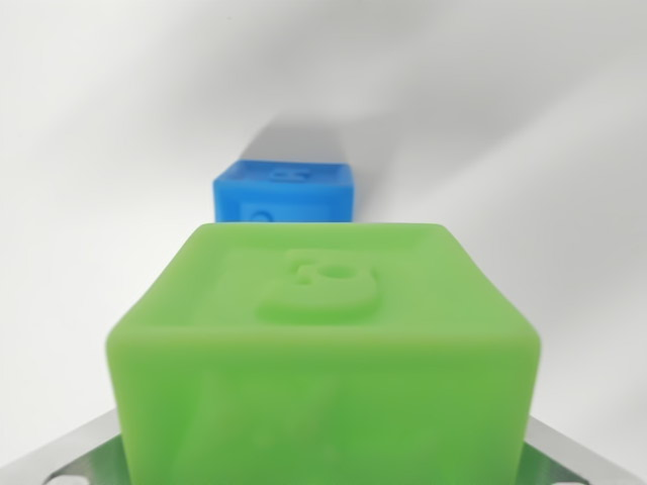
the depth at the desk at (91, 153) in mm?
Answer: 241
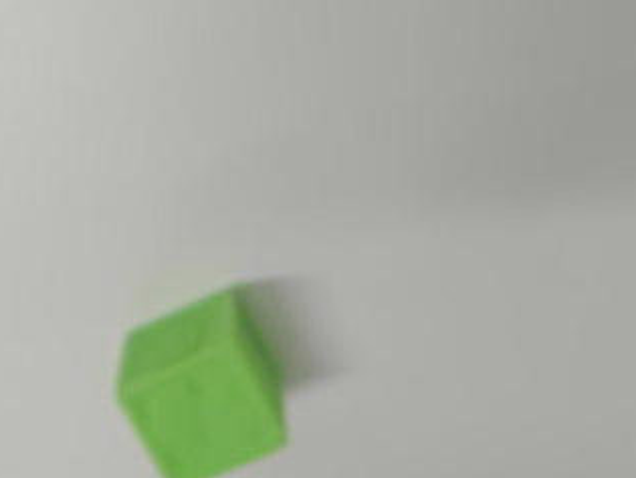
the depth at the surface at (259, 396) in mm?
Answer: 421
